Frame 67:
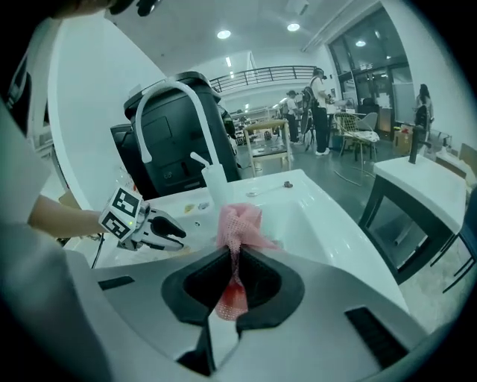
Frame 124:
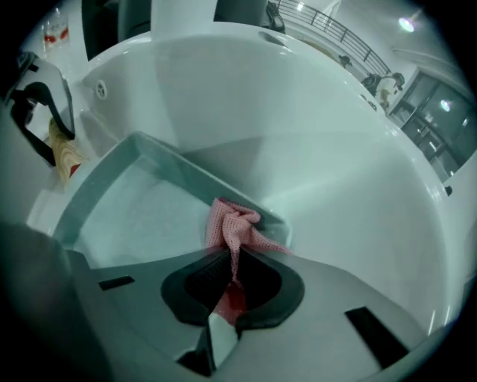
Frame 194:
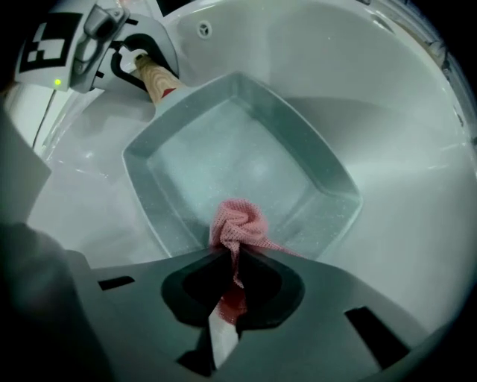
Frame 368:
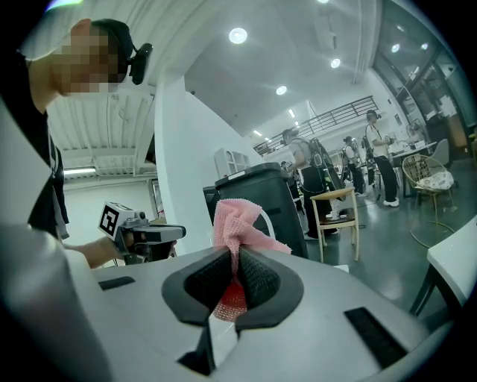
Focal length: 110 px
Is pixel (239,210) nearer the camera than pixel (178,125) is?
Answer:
yes
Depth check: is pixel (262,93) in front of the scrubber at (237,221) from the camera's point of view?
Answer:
no
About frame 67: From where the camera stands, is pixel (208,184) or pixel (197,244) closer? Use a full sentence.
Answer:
In the comparison between pixel (208,184) and pixel (197,244), the closer to the camera is pixel (208,184).
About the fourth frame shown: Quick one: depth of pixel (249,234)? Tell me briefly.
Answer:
Measured from the camera, pixel (249,234) is 103 millimeters away.
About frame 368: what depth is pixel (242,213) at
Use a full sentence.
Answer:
The distance between the camera and pixel (242,213) comes out to 111 millimeters.
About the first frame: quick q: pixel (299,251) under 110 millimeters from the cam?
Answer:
no
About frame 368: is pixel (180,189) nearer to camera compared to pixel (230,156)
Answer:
yes
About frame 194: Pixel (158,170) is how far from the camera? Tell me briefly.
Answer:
Pixel (158,170) appears at a camera distance of 116 millimeters.
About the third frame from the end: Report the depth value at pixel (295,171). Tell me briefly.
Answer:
Judging by eye, pixel (295,171) is 89 millimeters from the camera.
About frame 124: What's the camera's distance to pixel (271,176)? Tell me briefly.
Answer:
Measured from the camera, pixel (271,176) is 103 millimeters away.
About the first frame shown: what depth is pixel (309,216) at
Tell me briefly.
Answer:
Pixel (309,216) sits 211 millimeters from the camera.
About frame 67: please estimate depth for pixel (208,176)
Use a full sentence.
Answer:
The estimated depth of pixel (208,176) from the camera is 263 millimeters.
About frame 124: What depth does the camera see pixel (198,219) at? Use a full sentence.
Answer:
Relative to the camera, pixel (198,219) sits at a depth of 114 millimeters.
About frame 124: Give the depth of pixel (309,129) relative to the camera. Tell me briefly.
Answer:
Pixel (309,129) sits 62 millimeters from the camera.
